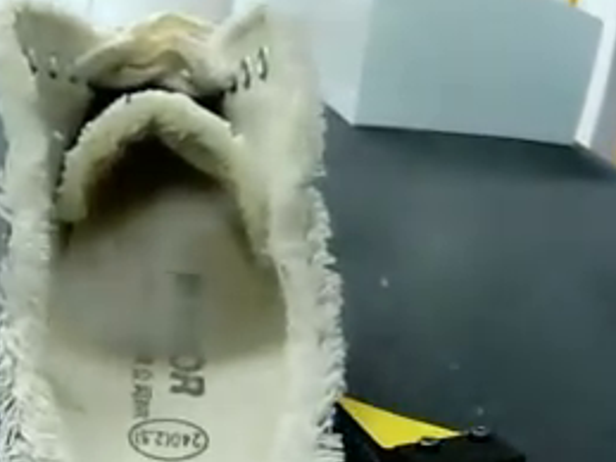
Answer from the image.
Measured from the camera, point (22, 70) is 10.2 centimeters away.
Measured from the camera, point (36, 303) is 8.6 centimeters away.
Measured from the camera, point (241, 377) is 12.0 centimeters away.
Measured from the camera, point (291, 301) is 10.3 centimeters away.
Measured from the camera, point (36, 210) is 9.5 centimeters away.
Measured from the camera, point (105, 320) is 12.2 centimeters away.
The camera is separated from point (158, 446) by 9.9 centimeters.
